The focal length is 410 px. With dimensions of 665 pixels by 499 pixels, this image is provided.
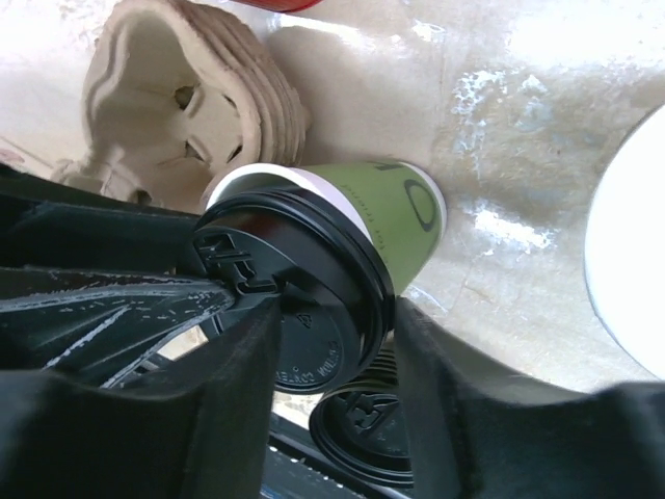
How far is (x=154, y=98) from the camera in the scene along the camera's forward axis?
0.745 ft

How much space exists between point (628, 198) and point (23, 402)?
0.383 ft

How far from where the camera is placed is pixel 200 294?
0.149 meters

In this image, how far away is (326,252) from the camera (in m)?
0.136

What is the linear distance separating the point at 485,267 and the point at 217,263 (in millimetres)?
152

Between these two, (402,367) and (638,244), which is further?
(402,367)

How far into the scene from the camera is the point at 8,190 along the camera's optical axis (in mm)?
142

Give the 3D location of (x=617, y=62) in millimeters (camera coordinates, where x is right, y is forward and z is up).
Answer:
(119, 173, 83)

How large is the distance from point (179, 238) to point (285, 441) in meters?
0.279

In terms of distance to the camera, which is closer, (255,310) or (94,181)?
(255,310)

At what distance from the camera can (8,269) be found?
123mm

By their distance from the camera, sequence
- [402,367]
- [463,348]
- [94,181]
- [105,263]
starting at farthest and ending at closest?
[94,181]
[105,263]
[402,367]
[463,348]

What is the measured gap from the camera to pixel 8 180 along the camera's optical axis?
5.76 inches

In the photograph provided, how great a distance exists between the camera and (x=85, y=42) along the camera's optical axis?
321mm

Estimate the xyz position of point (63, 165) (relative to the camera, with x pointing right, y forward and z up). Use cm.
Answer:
(-16.6, 24.2, 5.4)

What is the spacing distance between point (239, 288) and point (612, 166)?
120mm

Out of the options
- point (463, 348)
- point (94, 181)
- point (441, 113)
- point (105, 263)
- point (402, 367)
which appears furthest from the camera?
point (94, 181)

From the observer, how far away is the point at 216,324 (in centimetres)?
16.6

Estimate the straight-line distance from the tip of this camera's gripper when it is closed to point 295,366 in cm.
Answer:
3.2

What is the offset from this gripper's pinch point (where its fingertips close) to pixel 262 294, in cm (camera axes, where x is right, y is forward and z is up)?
(-2.7, 0.1, 0.4)

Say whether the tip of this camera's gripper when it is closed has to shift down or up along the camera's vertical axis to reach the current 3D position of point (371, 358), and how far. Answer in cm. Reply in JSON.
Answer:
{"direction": "down", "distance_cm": 2.0}

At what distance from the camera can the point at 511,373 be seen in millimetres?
78

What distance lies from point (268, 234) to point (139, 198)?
0.448 feet

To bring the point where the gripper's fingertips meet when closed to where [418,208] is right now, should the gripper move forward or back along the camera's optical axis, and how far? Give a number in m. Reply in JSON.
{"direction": "forward", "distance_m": 0.040}

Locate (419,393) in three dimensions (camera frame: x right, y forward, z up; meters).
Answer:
(0.019, 0.100, -0.034)

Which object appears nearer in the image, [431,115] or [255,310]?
[255,310]

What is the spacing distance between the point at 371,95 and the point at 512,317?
0.150 meters
